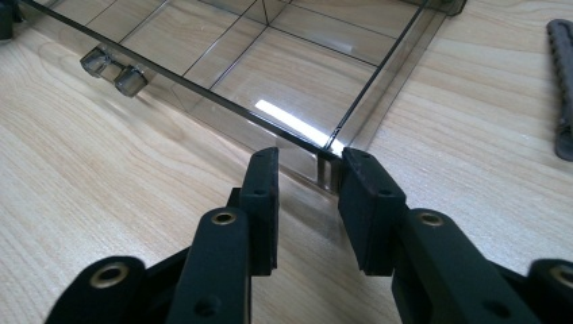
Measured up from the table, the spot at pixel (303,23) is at 0.0 cm.
